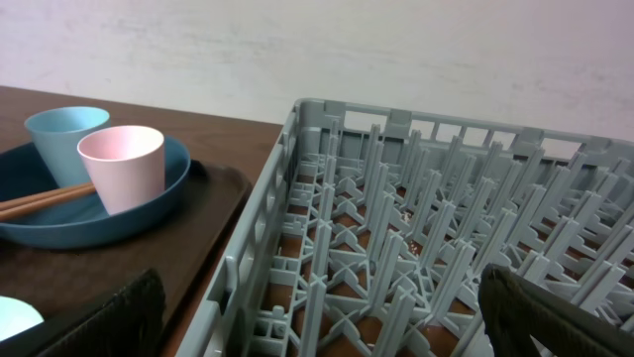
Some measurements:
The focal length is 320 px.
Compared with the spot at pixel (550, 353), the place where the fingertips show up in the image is higher.
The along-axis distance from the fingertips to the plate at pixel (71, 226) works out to 0.153 m.
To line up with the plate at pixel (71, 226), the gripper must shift left.
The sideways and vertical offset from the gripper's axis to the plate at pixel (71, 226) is 0.205 m left and 0.078 m down.
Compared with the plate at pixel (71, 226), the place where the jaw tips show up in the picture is lower.
